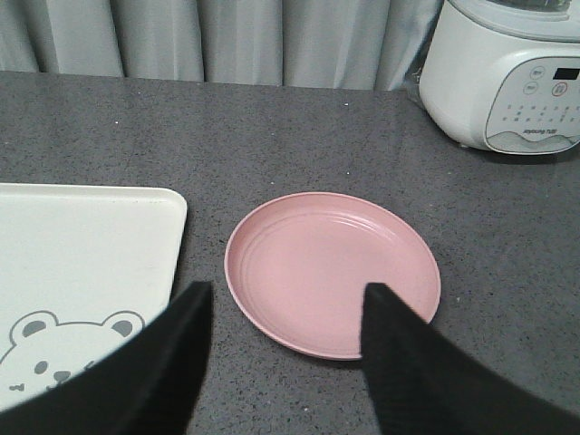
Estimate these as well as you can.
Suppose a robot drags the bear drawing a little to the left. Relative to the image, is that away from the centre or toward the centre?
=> away from the centre
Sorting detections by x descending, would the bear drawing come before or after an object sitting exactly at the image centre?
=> after
